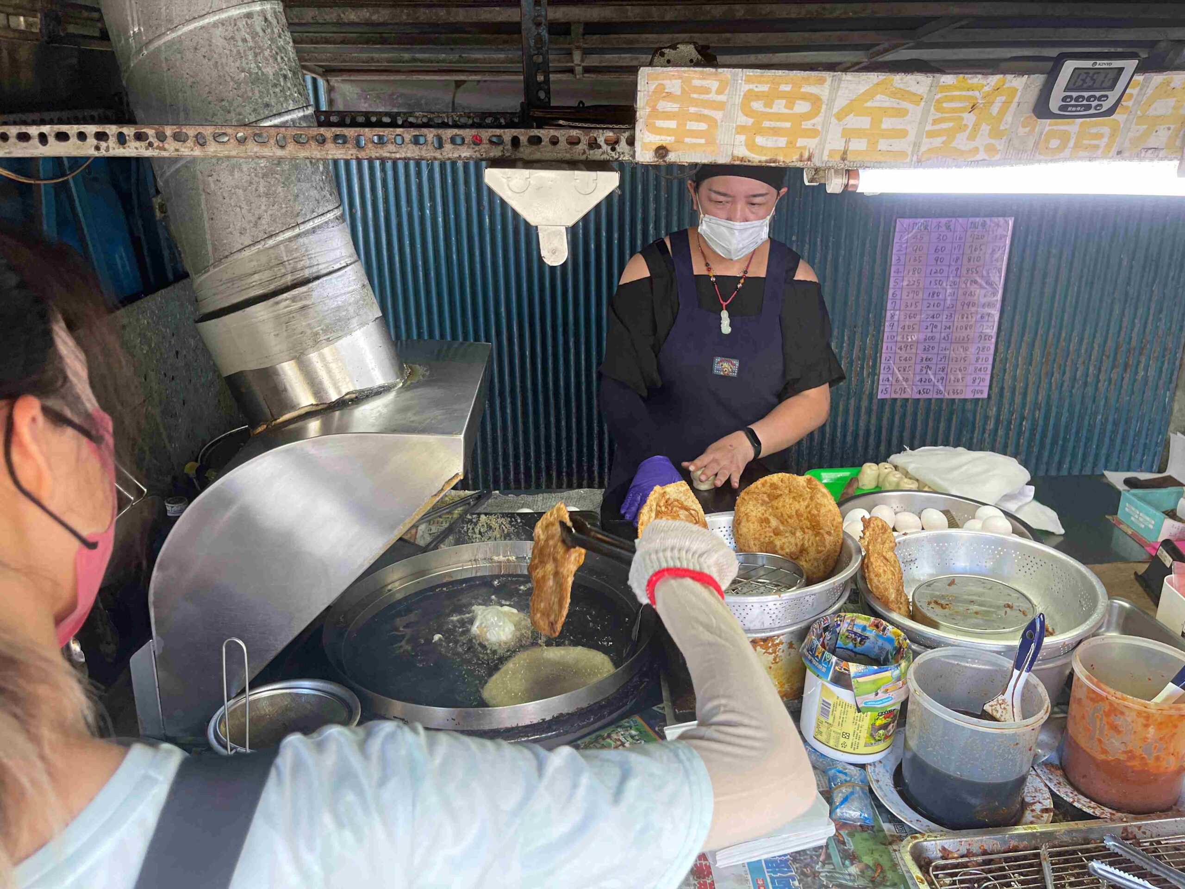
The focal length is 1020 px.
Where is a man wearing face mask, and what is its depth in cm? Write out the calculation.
Position in the image: (714, 345)
Edge pixels: (637, 519), (764, 167)
Apparent size = sqrt((764 - 637)**2 + (519 - 167)**2) = 374 px
Physical size ~ 71.0 cm
Depth = focal length * physical size / apparent size = 1020 * 71.0 / 374 = 193.6 cm
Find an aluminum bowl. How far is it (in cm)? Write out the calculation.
Position in the image: (1004, 566)
Edge pixels: (862, 575), (1106, 604)
Apparent size = sqrt((1106 - 862)**2 + (604 - 575)**2) = 246 px
Physical size ~ 32.3 cm
Depth = focal length * physical size / apparent size = 1020 * 32.3 / 246 = 133.9 cm
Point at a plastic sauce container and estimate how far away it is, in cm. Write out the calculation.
Position in the image: (967, 743)
Edge pixels: (963, 648), (972, 826)
Apparent size = sqrt((972 - 963)**2 + (826 - 648)**2) = 178 px
Physical size ~ 18.4 cm
Depth = focal length * physical size / apparent size = 1020 * 18.4 / 178 = 105.4 cm
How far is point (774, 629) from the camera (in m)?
1.168
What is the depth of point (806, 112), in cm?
95.9
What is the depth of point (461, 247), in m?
2.707
